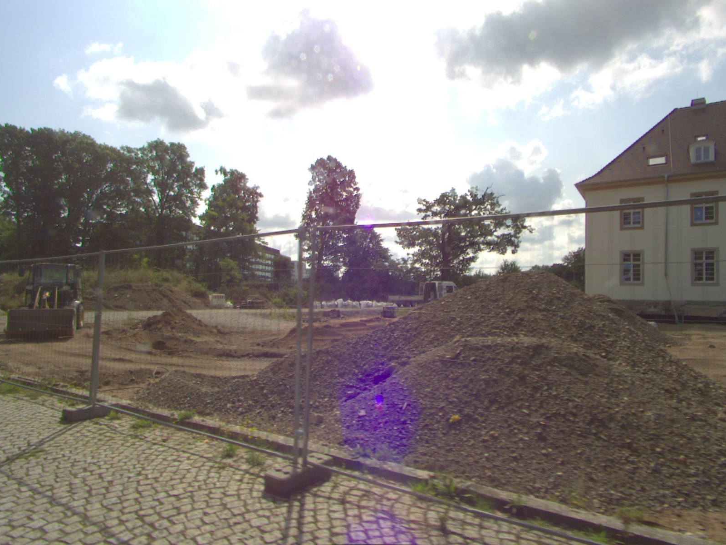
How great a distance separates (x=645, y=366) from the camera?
598 centimetres

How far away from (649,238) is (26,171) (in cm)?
9153

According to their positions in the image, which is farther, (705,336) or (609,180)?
(609,180)

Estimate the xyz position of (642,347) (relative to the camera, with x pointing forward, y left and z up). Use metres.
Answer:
(6.52, -4.14, -1.07)

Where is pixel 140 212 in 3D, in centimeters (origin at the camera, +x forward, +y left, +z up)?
(7730, 3819, 995)

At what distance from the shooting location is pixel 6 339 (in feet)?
46.7

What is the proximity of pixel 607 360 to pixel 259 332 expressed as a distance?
61.2 feet

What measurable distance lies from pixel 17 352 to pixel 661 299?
36.0m

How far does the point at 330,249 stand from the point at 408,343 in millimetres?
60841

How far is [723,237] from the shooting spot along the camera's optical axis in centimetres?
2948

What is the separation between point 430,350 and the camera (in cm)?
645

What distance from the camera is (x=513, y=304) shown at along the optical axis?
7.10 metres

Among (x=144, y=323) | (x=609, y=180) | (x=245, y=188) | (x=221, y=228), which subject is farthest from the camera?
(x=245, y=188)

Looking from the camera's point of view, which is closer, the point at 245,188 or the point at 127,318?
the point at 127,318

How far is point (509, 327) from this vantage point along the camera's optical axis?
21.7 feet

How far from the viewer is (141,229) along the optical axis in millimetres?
71941

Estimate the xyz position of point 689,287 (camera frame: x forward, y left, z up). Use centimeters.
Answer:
(3038, -2248, -101)

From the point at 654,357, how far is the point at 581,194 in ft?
109

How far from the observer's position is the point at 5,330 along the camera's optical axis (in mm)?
15690

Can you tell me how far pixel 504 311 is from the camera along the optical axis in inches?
273

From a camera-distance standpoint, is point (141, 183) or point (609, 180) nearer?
point (609, 180)

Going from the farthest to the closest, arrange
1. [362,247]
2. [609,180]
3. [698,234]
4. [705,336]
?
[362,247] → [609,180] → [698,234] → [705,336]

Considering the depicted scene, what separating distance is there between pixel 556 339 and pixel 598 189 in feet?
105
